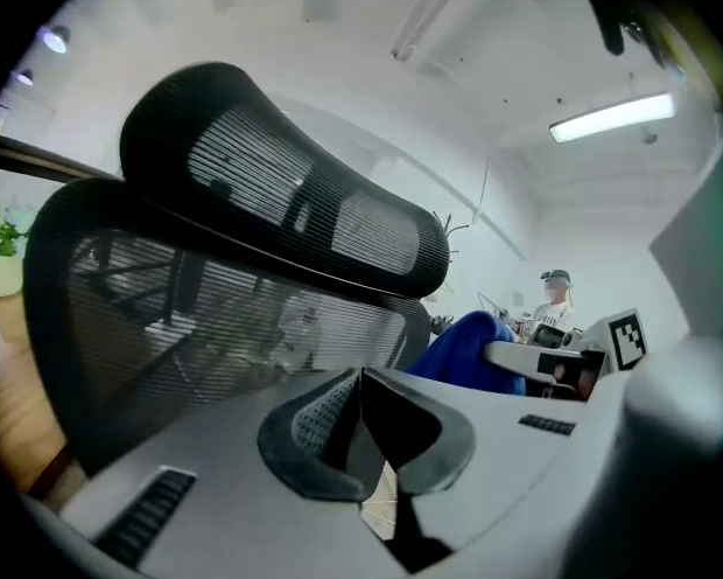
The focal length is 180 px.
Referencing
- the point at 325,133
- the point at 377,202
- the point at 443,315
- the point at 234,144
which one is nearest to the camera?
the point at 234,144

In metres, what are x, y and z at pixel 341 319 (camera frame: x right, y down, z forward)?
(-0.026, 0.038, 0.222)

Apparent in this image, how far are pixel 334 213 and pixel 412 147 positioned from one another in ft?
5.60

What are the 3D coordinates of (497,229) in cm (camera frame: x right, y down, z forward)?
(163.1, -70.9, 174.4)

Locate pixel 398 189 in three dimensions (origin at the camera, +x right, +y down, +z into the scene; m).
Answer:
(0.321, -0.865, 1.384)

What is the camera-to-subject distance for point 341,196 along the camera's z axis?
188mm

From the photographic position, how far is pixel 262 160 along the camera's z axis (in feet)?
0.39

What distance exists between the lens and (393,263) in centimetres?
22.9

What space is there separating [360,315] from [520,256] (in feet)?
9.43

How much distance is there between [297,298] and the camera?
184mm

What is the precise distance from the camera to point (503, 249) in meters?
1.83

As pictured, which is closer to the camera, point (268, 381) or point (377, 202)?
point (268, 381)

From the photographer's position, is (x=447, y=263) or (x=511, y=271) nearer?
(x=447, y=263)

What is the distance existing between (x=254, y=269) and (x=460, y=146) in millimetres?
2282

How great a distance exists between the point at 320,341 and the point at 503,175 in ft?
9.16

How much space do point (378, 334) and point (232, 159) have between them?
0.27 meters

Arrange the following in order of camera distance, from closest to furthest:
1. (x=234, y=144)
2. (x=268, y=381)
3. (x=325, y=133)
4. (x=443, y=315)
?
(x=234, y=144) < (x=268, y=381) < (x=325, y=133) < (x=443, y=315)

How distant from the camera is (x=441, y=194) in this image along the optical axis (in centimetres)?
150.1

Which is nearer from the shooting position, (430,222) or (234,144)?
(234,144)

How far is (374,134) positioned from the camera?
3.923 ft

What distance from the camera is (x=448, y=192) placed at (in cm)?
151.7

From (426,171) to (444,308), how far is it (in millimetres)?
1381

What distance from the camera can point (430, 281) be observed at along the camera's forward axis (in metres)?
0.25
